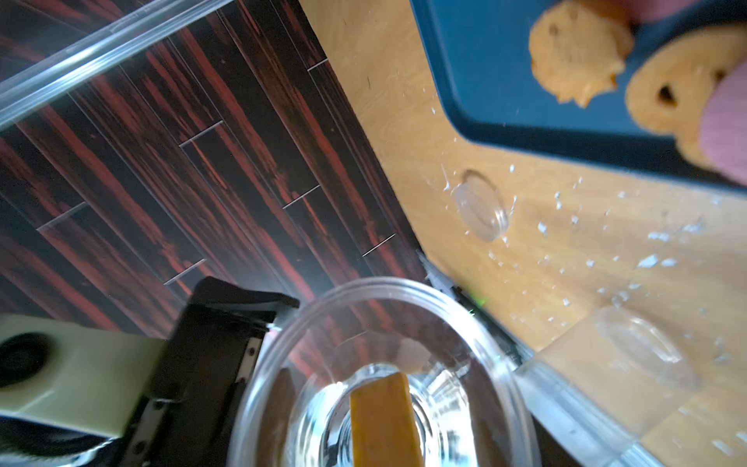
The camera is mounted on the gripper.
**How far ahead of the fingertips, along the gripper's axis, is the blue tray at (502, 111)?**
136 millimeters

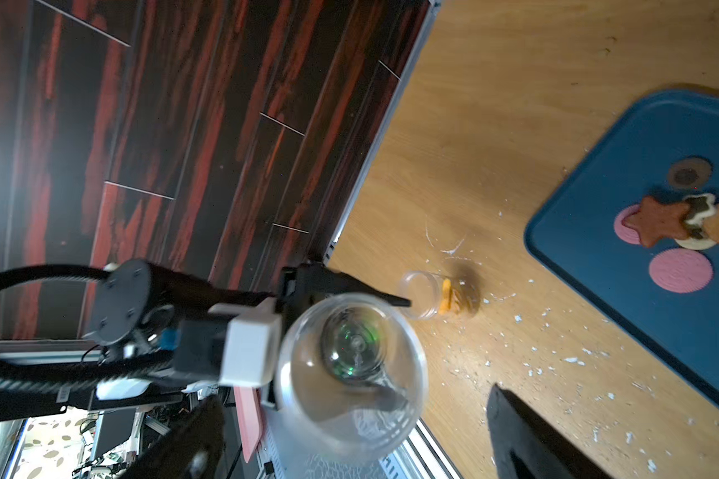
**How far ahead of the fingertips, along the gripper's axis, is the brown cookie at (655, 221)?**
216 millimeters

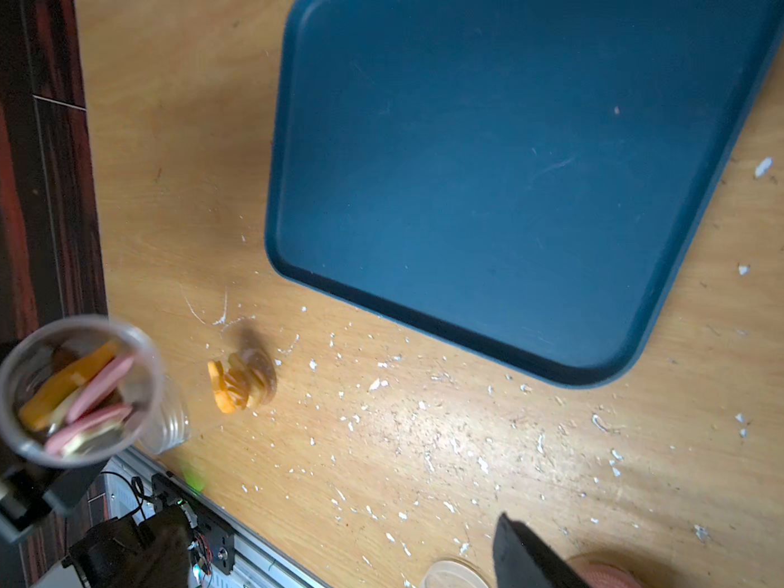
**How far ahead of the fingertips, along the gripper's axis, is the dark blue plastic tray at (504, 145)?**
202 millimeters

